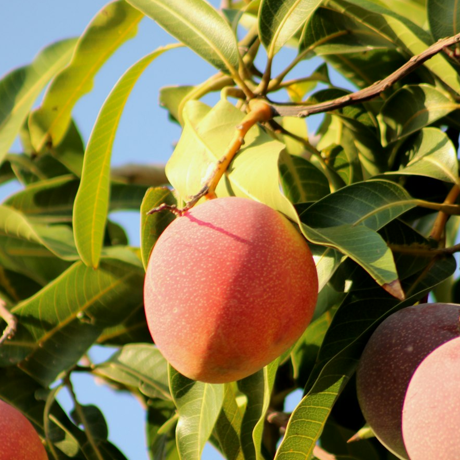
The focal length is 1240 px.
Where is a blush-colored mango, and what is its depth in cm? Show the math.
Location: (228, 289)
Opposite edges: (186, 375), (269, 207)
Size in pixels = √((269 - 186)² + (375 - 207)²) = 187 px
Physical size ≈ 8.7 cm
Depth = focal length × physical size / size in pixels = 1240 × 8.7 / 187 = 57.7 cm
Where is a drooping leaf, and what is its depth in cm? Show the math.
Location: (100, 166)
Opposite edges: (80, 258), (153, 51)
Size in pixels = √((153 - 80)² + (258 - 51)²) = 219 px
Physical size ≈ 12.8 cm
Depth = focal length × physical size / size in pixels = 1240 × 12.8 / 219 = 72.5 cm
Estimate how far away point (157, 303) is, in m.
0.59
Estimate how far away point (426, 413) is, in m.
0.55
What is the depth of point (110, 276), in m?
0.78
